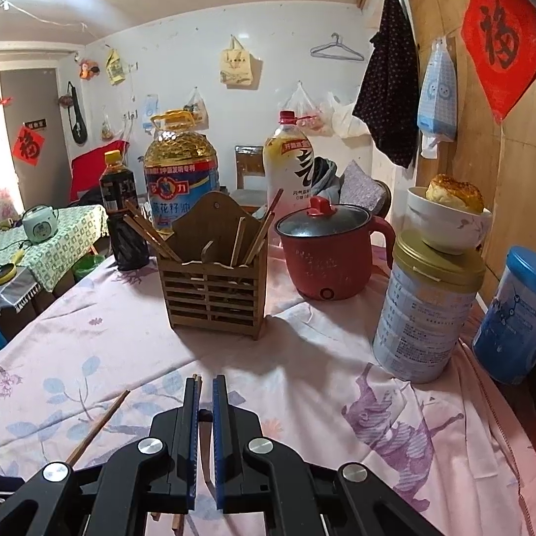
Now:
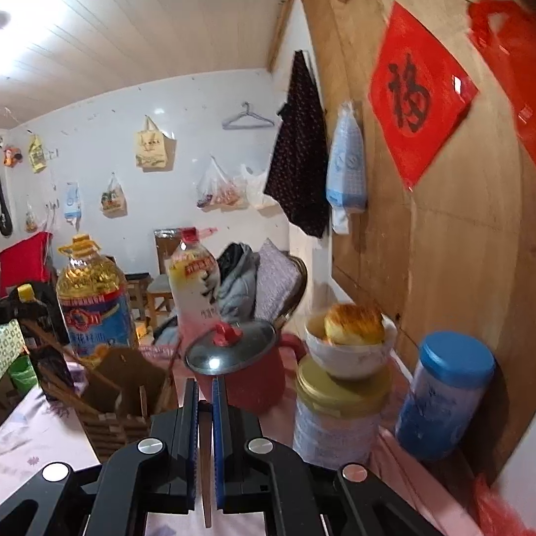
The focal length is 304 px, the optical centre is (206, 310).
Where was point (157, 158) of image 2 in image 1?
[243, 76]
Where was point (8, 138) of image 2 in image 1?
[84, 52]
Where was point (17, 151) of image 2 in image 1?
[94, 64]
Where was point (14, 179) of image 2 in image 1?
[90, 91]
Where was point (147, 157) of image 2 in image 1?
[232, 74]
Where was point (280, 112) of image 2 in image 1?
[373, 39]
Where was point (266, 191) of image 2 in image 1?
[355, 113]
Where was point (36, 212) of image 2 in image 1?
[113, 122]
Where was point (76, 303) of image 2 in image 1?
[164, 171]
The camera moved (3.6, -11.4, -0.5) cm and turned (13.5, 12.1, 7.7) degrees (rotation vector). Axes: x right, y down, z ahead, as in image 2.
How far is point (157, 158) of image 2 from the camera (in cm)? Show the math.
Same point in image 1: (243, 76)
Lens distortion: too large to triangulate
Depth by eye ≈ 226.8 cm
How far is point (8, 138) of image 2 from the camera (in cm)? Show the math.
Same point in image 1: (84, 52)
Lens distortion: too large to triangulate
Depth by eye ≈ 229.2 cm
